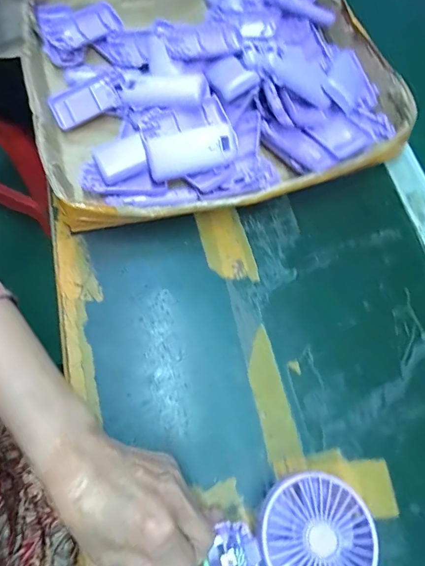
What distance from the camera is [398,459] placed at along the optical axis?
0.367 m

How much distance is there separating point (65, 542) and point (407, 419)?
1.075 ft

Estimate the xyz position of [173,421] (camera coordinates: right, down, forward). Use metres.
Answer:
(-0.037, 0.127, 0.357)

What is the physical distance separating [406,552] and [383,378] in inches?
5.60

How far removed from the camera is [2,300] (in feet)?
0.961

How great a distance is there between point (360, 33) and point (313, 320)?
37.3 centimetres

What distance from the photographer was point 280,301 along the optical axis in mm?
413

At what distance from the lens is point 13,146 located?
100.9 cm

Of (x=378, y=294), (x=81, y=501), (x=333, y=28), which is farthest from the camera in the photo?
(x=333, y=28)

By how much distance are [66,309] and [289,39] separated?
437mm

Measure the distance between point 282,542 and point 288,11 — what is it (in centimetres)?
58.8

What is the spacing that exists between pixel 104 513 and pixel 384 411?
0.888 ft

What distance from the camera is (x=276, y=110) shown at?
442mm

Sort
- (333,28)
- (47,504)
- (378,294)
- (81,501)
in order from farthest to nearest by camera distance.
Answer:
1. (333,28)
2. (378,294)
3. (47,504)
4. (81,501)

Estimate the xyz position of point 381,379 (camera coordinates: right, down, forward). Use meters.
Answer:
(0.161, 0.093, 0.392)

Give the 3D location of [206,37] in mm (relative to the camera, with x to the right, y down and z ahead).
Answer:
(-9, -301, 480)

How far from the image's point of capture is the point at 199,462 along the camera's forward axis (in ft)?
1.137

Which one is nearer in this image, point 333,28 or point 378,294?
point 378,294

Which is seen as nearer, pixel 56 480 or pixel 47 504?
pixel 56 480

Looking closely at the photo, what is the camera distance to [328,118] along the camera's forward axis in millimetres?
467

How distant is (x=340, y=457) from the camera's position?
1.179 ft

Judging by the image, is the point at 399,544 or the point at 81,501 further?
the point at 399,544

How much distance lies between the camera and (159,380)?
1.212ft
